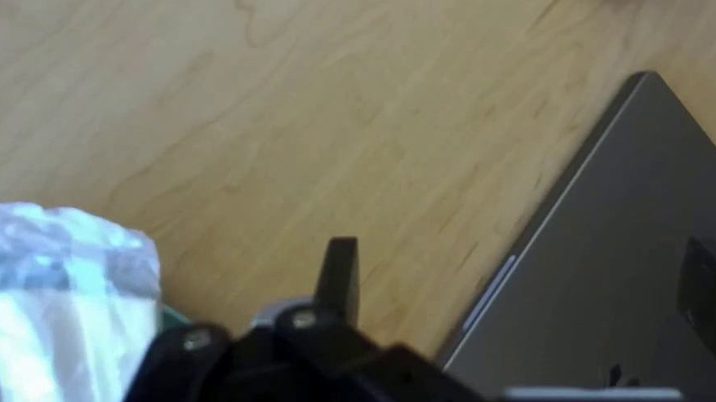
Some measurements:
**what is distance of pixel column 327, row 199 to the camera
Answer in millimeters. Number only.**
316

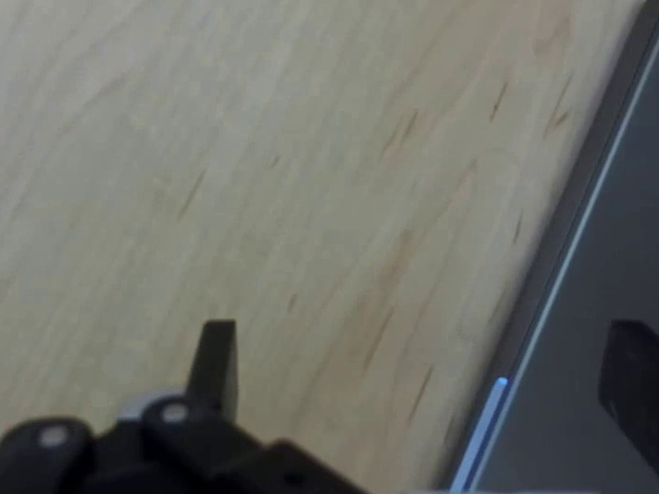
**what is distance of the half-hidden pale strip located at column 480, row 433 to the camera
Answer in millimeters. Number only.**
233

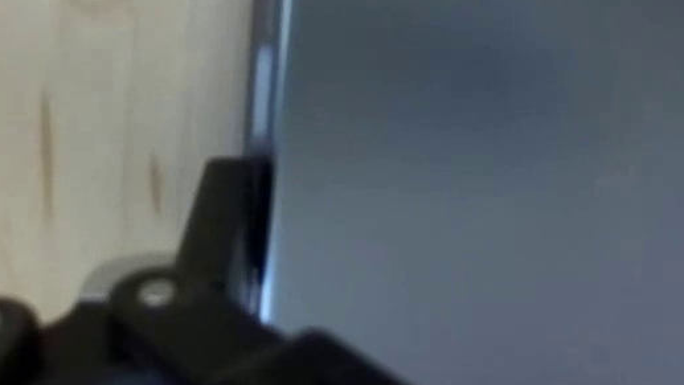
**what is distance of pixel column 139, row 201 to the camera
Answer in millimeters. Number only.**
160

